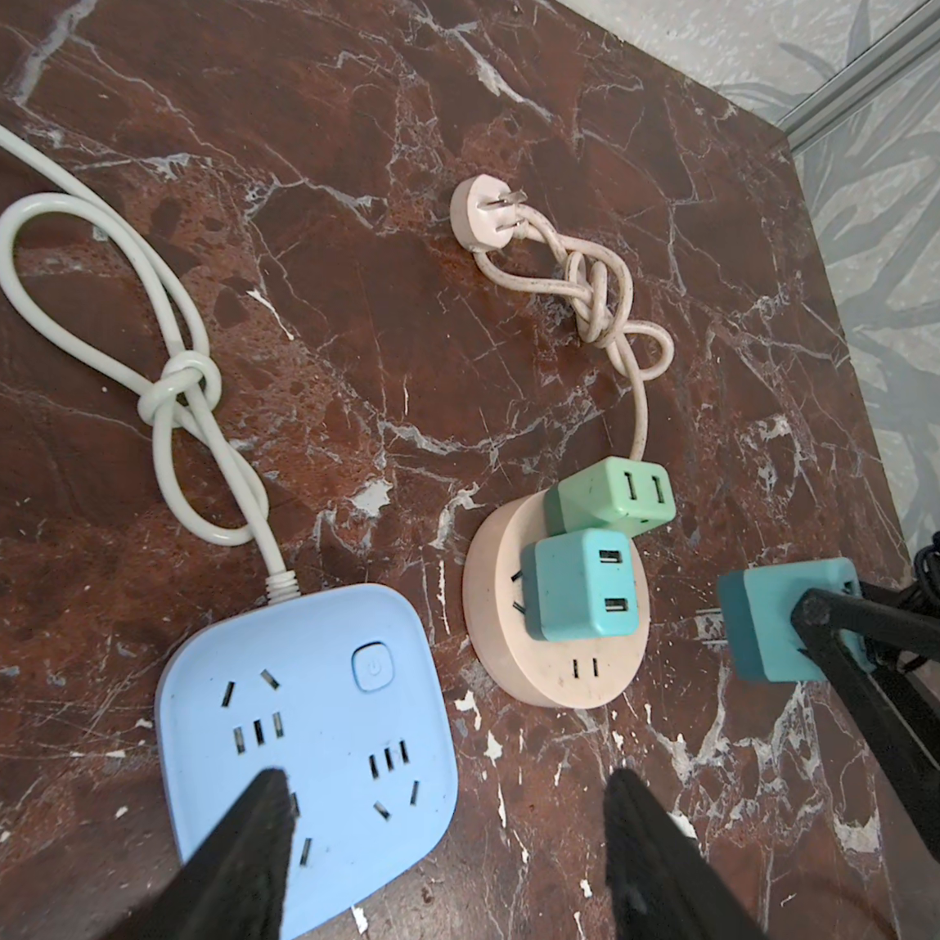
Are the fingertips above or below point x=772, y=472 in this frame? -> below
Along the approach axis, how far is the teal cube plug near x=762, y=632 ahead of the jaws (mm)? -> about 107 millimeters
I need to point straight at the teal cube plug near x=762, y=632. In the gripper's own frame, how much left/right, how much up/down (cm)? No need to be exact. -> right: 12 centimeters, down: 6 centimeters
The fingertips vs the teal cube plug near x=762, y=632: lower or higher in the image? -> lower
